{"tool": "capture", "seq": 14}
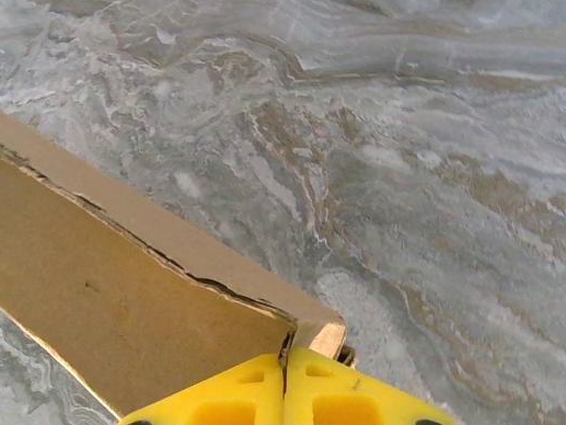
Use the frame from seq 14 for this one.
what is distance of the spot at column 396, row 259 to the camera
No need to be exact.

Estimated at 28 centimetres.

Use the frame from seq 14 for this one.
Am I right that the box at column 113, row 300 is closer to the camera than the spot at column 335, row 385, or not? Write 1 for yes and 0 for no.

0

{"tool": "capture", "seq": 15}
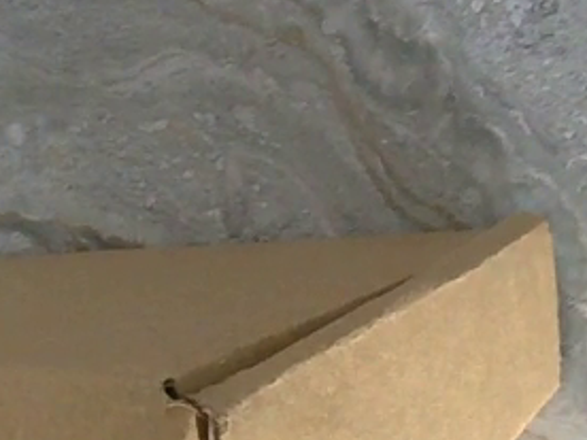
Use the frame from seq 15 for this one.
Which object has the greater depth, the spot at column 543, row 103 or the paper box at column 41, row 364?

The spot at column 543, row 103, by depth.

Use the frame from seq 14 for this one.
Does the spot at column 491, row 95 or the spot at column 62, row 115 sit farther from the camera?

The more distant is the spot at column 62, row 115.

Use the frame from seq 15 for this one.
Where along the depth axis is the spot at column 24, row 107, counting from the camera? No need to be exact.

About 36 centimetres.

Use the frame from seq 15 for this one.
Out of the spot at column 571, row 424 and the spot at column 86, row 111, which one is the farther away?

The spot at column 86, row 111 lies farther out.

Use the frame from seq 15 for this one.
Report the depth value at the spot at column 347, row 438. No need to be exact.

That's 14 centimetres.

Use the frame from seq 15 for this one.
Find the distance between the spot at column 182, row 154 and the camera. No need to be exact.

Looks like 32 centimetres.

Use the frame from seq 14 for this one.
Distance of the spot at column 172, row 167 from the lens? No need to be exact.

Estimated at 36 centimetres.

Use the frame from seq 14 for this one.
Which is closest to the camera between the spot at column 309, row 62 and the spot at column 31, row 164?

The closer one is the spot at column 31, row 164.

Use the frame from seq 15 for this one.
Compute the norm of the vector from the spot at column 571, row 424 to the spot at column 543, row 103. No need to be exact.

Approximately 10 centimetres.

